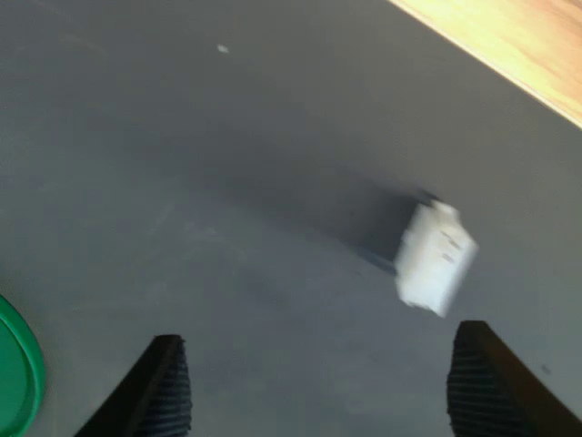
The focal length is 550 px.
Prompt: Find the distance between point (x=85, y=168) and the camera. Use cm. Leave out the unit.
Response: 18.1

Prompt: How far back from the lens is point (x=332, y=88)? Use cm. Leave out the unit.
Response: 16.8

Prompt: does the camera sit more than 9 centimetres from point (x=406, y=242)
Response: Yes.

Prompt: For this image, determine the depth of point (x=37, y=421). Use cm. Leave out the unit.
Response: 21.7

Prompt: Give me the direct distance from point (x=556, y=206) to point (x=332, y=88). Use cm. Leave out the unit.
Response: 8.0

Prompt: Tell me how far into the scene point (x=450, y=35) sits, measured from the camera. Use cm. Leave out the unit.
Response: 16.2

